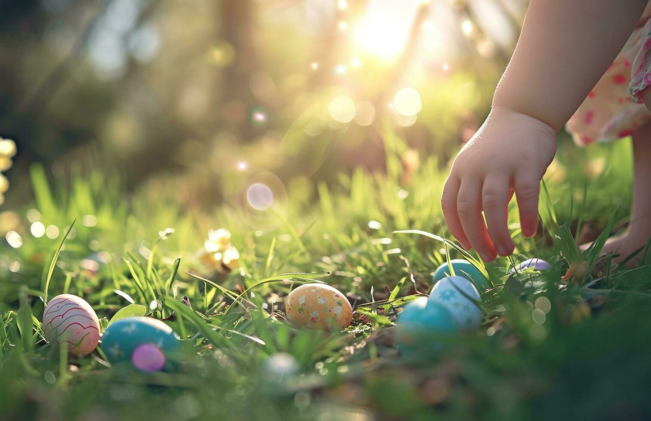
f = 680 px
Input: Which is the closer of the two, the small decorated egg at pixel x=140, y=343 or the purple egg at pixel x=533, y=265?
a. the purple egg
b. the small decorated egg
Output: b
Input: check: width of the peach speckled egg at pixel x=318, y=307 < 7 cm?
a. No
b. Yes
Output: b
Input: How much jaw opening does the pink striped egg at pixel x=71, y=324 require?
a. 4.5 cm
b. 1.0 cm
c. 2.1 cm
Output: a
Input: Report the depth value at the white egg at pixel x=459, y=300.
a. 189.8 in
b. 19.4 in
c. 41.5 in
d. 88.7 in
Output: b
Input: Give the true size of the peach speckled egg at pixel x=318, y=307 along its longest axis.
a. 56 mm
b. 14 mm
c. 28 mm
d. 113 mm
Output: a
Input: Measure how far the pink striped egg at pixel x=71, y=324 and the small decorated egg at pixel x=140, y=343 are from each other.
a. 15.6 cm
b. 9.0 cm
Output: b
